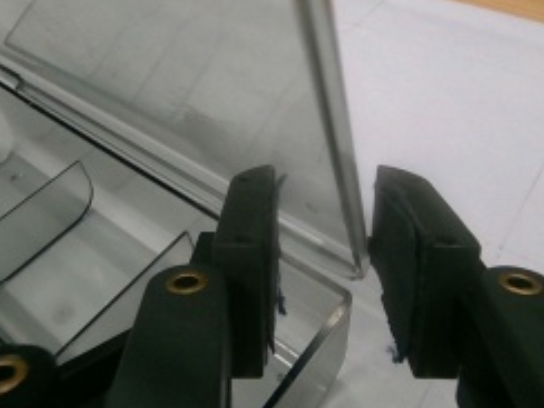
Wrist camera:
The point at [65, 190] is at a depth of 0.18 m.
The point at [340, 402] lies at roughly 0.14 m from the camera.
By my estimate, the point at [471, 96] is 0.22 m from the camera.
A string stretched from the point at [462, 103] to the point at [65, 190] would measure 0.18 m.
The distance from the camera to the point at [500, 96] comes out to 0.22 m.
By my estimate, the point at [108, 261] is 0.18 m from the camera.
